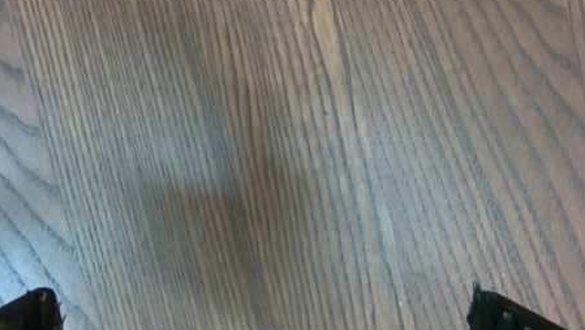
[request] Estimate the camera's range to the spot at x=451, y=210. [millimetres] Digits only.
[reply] 239
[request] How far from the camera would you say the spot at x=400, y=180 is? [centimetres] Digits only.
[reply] 23.5
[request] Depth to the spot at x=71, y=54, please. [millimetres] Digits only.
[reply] 210
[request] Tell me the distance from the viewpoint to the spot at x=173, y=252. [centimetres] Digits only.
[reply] 22.1
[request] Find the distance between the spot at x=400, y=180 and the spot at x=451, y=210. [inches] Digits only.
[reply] 1.3
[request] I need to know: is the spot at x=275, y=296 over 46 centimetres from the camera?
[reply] Nope.
